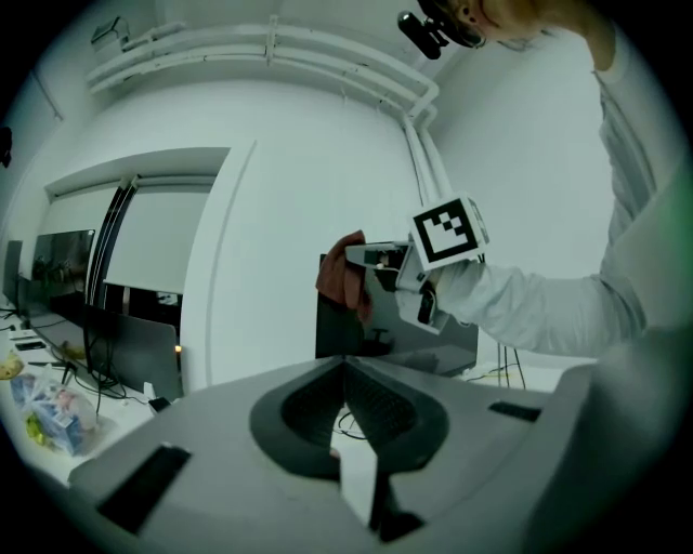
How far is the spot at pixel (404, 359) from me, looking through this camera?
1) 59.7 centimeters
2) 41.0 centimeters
2
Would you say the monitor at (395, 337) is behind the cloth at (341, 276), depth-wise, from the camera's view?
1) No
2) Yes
2
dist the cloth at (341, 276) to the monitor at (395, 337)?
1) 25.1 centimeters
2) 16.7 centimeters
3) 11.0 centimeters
1
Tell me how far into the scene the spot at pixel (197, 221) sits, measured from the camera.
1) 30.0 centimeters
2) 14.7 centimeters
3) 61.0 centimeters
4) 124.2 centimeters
3
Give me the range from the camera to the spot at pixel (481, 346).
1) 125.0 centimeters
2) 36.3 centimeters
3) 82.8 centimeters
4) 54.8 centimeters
3
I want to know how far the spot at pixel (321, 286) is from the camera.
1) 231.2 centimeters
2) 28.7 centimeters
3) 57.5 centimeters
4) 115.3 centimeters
2
